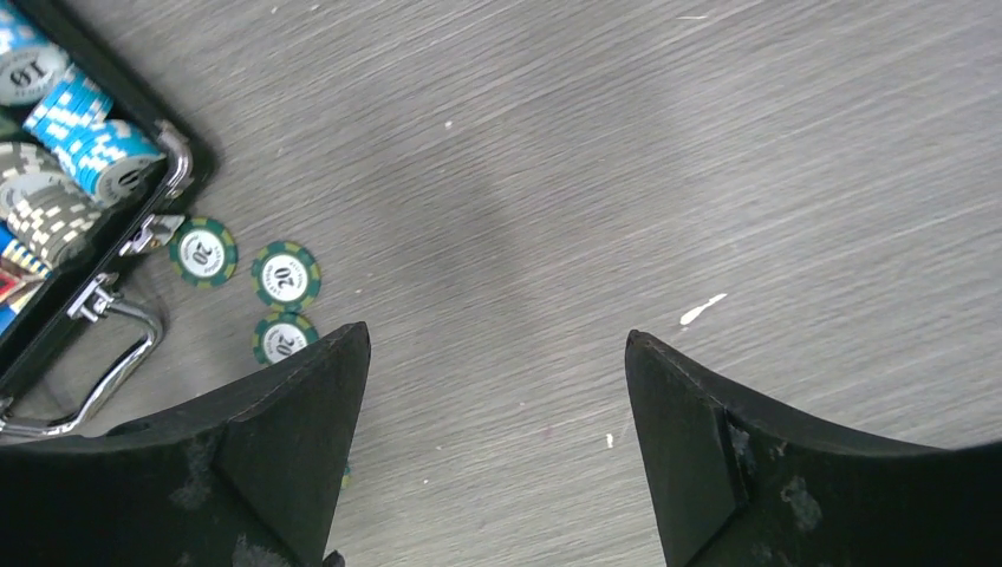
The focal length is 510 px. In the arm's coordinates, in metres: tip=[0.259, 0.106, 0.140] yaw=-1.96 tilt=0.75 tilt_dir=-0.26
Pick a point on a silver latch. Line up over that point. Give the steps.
Silver latch: at (157, 229)
Where the gripper would land: (526, 282)
Offset right in the picture ≈ -0.188 m
Offset up in the picture ≈ 0.029 m
Picture right, in the arm's axes = (cos(yaw), sin(yaw)) = (cos(-1.96), sin(-1.96)) = (-0.379, -0.925)
Picture up, in the arm's axes = (-sin(yaw), cos(yaw)) = (0.925, -0.379)
Move = offset right × picture right + offset up × picture up = -0.188 × (-0.379, -0.925) + 0.029 × (0.925, -0.379) = (0.098, 0.163) m
Goal = tip + move = (0.259, 0.106) + (0.098, 0.163) = (0.357, 0.269) m
Distance to move = √(0.098² + 0.163²) = 0.190 m
Lined up before moving (within 0.02 m)? 0.190 ≥ 0.02, so no
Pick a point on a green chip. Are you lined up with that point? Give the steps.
Green chip: at (286, 268)
Where the gripper would land: (526, 282)
Offset right in the picture ≈ -0.134 m
Offset up in the picture ≈ 0.007 m
Picture right, in the arm's axes = (cos(yaw), sin(yaw)) = (cos(-1.96), sin(-1.96)) = (-0.379, -0.925)
Picture up, in the arm's axes = (-sin(yaw), cos(yaw)) = (0.925, -0.379)
Move = offset right × picture right + offset up × picture up = -0.134 × (-0.379, -0.925) + 0.007 × (0.925, -0.379) = (0.057, 0.121) m
Goal = tip + move = (0.259, 0.106) + (0.057, 0.121) = (0.316, 0.227) m
Distance to move = √(0.057² + 0.121²) = 0.134 m
Lined up (within 0.02 m)? 0.134 ≥ 0.02, so no
